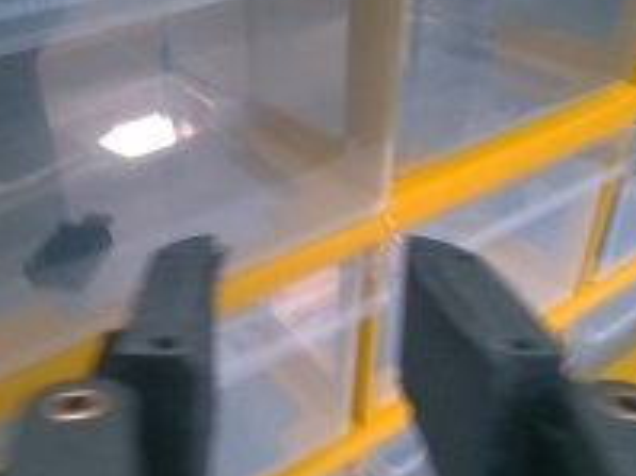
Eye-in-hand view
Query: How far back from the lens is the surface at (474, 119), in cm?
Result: Close to 20.8cm.
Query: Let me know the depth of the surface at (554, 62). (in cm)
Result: 22.1cm from the camera.
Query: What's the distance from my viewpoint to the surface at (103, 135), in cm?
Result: 12.8cm, roughly.
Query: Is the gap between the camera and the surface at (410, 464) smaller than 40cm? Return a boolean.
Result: true
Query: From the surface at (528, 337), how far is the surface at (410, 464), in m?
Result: I'd say 0.198m.
